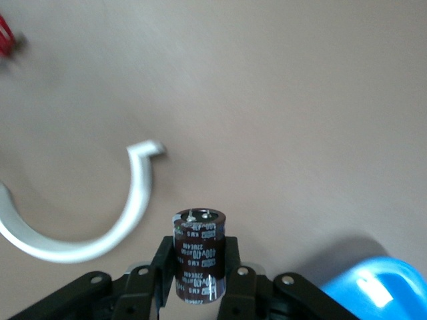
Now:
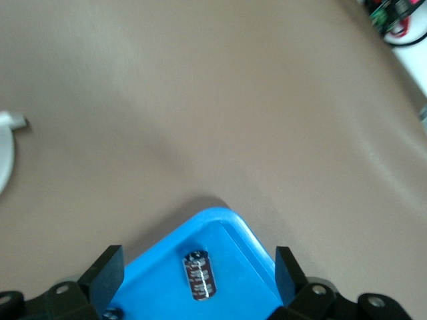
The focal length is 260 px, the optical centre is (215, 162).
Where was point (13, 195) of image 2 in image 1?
[150, 228]
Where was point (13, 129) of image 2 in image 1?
[151, 158]
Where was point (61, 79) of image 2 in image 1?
[202, 102]
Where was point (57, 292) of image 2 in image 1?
on the gripper
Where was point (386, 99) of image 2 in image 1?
out of view
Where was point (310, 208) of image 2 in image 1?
out of view
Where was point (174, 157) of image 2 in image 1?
[325, 192]
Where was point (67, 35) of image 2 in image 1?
[209, 53]
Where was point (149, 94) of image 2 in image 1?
[299, 118]
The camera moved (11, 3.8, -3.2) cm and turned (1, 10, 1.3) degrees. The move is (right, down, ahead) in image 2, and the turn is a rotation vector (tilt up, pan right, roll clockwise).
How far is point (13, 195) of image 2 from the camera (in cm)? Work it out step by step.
In image 1: (150, 228)
Lens distortion: small
Corrected for the turn = (150, 228) rotated by (-1, -10, -1.3) degrees = (100, 239)
Shift in x = 100 - 13 = 87 px
Pixels from centre = 100 - 215 = -115 px
Depth = (focal length * move right - pixels from centre * move ahead) / shift = (260 * 11 - (-115) * (-3.2)) / 87 = (2860 - 368) / 87 = 2492 / 87 = 28.6 cm
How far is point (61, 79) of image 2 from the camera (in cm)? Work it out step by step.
In image 1: (202, 102)
Lens distortion: small
Corrected for the turn = (202, 102) rotated by (-1, -10, -1.3) degrees = (154, 106)
Shift in x = 154 - 61 = 93 px
Pixels from centre = 154 - 215 = -61 px
Depth = (focal length * move right - pixels from centre * move ahead) / shift = (260 * 11 - (-61) * (-3.2)) / 93 = (2860 - 195.2) / 93 = 2664.8 / 93 = 28.7 cm
